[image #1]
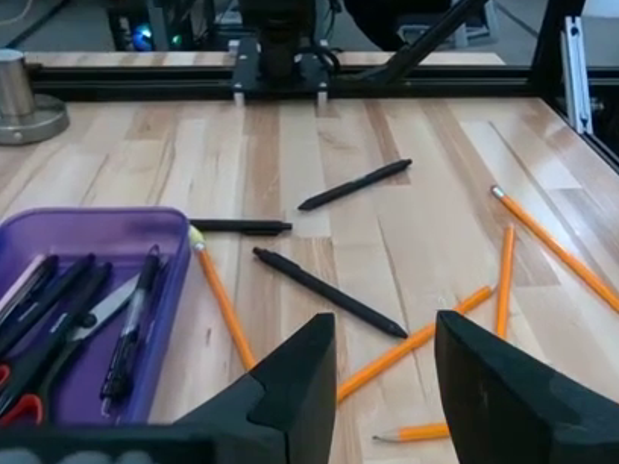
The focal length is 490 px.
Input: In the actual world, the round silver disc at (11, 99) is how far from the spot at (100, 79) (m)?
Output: 0.141 m
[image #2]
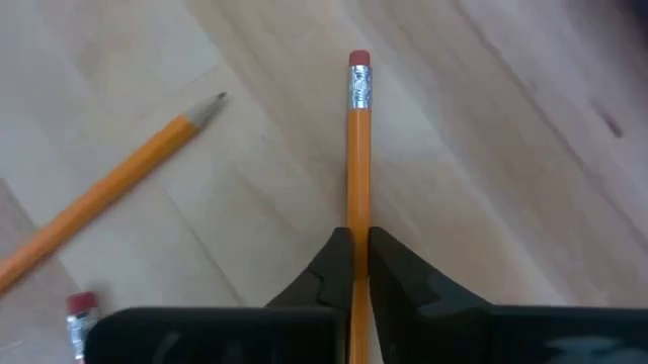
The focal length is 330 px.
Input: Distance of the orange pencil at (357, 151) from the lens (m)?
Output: 0.092 m
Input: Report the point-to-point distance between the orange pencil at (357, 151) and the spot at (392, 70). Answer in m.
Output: 0.026 m
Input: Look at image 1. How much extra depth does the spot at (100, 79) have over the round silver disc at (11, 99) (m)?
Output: 0.120 m
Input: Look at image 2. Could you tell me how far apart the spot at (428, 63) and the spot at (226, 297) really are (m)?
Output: 0.088 m
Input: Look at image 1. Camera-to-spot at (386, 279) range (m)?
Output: 0.380 m
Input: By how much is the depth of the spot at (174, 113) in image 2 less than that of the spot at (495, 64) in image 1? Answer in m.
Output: 0.640 m
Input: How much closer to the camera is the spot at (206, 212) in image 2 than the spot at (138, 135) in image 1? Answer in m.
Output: 0.480 m
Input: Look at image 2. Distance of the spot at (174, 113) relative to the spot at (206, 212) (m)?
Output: 0.029 m
